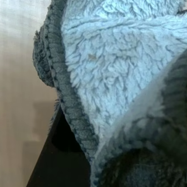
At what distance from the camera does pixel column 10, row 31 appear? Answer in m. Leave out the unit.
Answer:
0.20
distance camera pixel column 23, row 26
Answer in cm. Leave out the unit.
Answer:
20
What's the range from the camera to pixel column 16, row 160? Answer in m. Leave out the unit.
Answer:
0.21
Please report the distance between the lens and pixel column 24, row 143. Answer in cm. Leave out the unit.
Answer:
21
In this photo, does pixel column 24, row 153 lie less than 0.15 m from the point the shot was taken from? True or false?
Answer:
false
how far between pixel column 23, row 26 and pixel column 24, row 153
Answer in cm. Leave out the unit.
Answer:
9
